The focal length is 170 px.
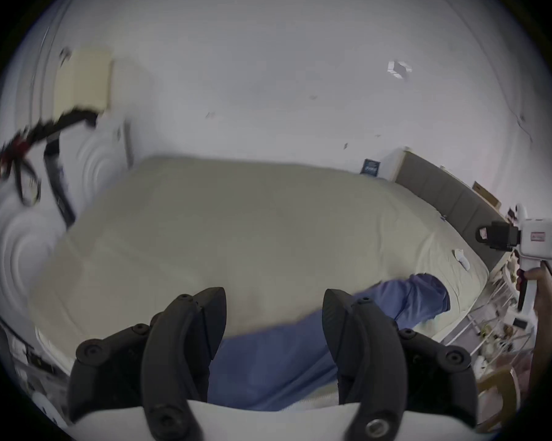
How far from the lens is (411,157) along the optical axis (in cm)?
110.7

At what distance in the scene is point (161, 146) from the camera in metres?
0.972

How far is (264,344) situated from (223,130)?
1143mm

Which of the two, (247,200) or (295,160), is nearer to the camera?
(247,200)

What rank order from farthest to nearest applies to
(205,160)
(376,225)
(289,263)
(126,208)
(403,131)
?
(403,131) → (205,160) → (376,225) → (126,208) → (289,263)

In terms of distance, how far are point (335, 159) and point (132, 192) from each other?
131.1cm

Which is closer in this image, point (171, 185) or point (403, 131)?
point (171, 185)

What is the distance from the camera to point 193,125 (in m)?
0.940

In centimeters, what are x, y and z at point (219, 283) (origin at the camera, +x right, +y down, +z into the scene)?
(-12.6, 14.2, 36.3)

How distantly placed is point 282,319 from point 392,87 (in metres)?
1.635

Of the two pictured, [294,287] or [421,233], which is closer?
[294,287]

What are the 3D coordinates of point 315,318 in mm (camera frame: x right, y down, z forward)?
(82, 205, 321)

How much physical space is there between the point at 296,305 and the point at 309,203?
0.452 meters

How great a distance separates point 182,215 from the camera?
0.522 meters

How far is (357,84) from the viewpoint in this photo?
88.7 centimetres

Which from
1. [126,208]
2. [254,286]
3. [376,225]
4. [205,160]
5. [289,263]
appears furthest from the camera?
[205,160]

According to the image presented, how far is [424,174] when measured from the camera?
3.209ft

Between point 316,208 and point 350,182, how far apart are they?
1.566 feet

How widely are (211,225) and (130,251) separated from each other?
0.259 m

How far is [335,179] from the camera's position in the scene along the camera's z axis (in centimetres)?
101.1

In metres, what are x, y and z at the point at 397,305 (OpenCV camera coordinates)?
(0.301, 0.211, 0.328)

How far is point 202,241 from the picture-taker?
0.451 meters

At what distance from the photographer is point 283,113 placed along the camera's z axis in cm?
98.9
